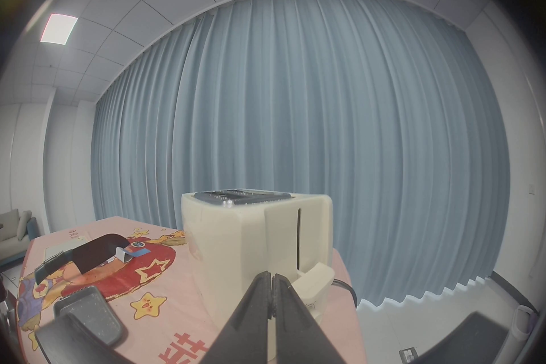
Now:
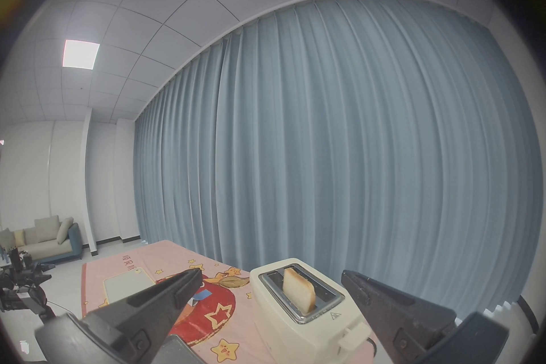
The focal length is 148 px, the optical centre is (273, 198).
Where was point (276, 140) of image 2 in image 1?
[236, 111]
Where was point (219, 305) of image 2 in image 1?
[155, 260]
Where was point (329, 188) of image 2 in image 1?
[288, 157]
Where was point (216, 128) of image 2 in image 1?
[177, 102]
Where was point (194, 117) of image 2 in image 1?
[156, 93]
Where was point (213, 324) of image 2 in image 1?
[142, 277]
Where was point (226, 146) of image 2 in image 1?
[185, 119]
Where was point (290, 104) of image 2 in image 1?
[253, 78]
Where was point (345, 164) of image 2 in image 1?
[304, 132]
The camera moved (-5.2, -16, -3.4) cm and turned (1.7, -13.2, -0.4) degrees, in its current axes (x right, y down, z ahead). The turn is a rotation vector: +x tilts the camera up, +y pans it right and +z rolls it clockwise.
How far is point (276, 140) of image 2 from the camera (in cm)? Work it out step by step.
Match in image 1: (236, 111)
Lens distortion: too large to triangulate
Estimated depth: about 97.3 cm
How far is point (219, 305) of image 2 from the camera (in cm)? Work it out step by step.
Match in image 1: (155, 260)
Lens distortion: too large to triangulate
Estimated depth: about 36.3 cm
